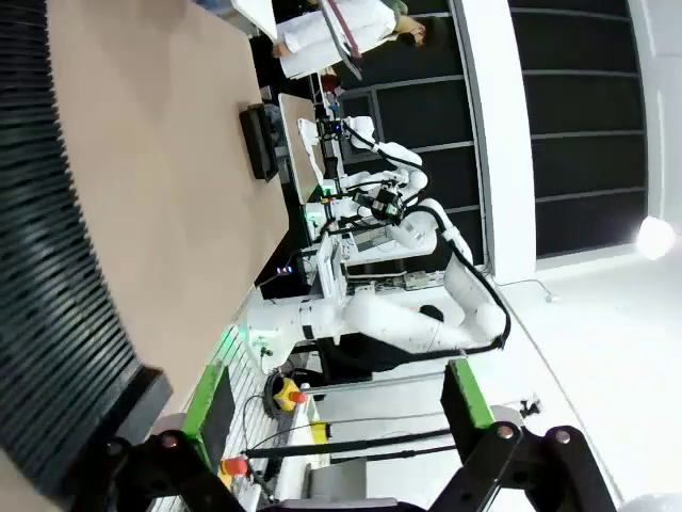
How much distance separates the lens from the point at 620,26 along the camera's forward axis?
3.620 metres

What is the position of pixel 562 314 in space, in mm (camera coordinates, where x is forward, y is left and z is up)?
(4120, -2679, -632)

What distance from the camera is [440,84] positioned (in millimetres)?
4470

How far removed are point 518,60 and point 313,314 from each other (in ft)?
14.897

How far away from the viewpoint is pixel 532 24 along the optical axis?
3858 mm

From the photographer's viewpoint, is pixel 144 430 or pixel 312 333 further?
pixel 312 333

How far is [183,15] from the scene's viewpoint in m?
0.546

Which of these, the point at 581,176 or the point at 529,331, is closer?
the point at 529,331

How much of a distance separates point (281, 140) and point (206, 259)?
144.1 cm

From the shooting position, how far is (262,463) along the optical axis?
91.4 centimetres

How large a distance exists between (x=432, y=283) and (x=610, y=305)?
7.906 feet

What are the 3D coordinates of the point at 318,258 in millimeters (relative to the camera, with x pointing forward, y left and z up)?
(2233, 130, 19)

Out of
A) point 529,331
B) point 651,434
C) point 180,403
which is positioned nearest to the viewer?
point 180,403

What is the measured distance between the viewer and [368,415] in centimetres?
338.7

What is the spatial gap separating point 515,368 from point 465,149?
2.842 metres

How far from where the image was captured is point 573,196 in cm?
479.6

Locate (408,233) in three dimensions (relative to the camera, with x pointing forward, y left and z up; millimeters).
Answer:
(1183, -211, 89)

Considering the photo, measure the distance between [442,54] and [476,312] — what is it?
439.2cm

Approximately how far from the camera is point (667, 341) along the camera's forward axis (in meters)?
3.010

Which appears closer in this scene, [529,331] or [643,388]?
[643,388]

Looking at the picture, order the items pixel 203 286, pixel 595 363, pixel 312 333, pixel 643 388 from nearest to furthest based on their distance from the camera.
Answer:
1. pixel 203 286
2. pixel 312 333
3. pixel 643 388
4. pixel 595 363

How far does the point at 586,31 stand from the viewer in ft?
12.354

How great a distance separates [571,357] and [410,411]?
1.789m
